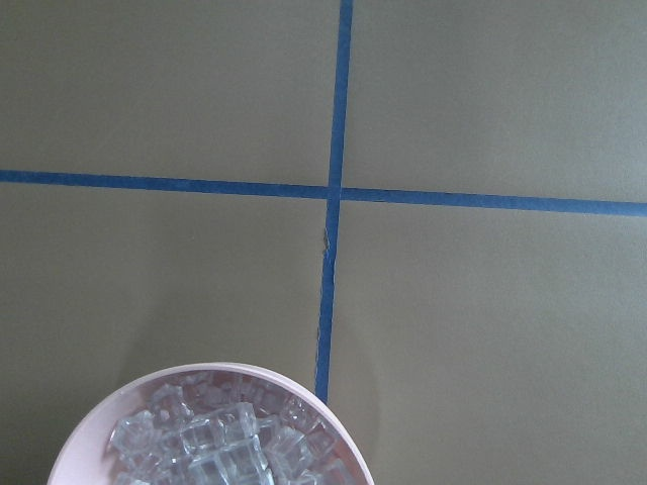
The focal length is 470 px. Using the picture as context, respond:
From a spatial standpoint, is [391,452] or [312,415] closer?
[312,415]

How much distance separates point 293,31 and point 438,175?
0.164m

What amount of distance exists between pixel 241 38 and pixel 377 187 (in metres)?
0.164

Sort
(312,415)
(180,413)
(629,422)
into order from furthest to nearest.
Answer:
(629,422) → (180,413) → (312,415)

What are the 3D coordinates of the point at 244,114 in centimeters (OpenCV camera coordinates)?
(-6.5, -10.2, 37.7)

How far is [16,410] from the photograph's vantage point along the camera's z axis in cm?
37.8

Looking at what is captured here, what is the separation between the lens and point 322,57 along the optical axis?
0.376 m

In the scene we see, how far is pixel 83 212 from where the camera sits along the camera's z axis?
1.250ft

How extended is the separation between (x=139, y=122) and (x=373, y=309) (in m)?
0.243

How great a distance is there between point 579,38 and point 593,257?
0.172 meters

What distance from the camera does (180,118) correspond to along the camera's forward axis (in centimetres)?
38.0

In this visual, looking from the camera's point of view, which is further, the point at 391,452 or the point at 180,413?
the point at 391,452

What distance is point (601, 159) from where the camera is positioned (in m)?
0.364

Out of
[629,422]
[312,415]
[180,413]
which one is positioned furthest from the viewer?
[629,422]

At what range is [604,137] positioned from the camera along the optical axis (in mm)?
364

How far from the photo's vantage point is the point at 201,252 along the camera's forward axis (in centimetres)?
37.6

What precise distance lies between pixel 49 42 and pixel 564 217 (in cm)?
44.1

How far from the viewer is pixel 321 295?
1.214ft

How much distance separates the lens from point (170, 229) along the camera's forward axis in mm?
377

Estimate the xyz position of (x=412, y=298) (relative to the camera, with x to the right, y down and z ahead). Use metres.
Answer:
(0.069, 0.045, 0.367)

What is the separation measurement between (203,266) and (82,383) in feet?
0.448

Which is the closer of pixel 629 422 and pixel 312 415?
pixel 312 415

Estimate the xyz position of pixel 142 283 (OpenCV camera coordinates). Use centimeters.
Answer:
(-14.7, 3.4, 37.7)
